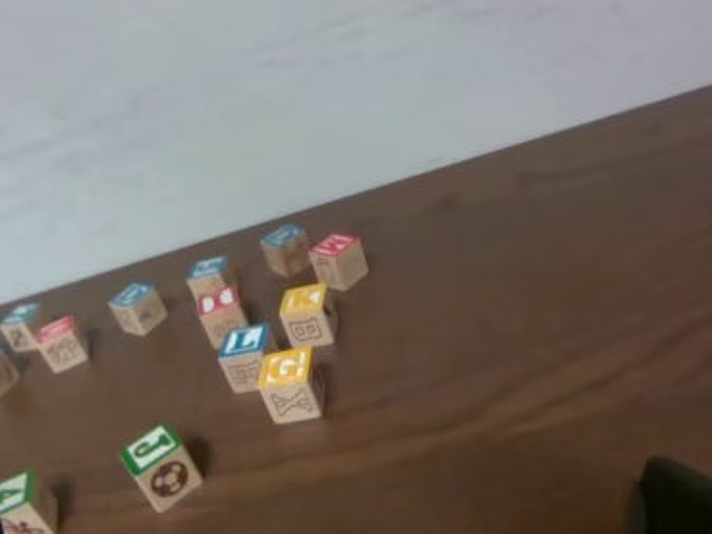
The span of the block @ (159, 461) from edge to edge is 1 inch.
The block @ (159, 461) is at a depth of 13 inches.
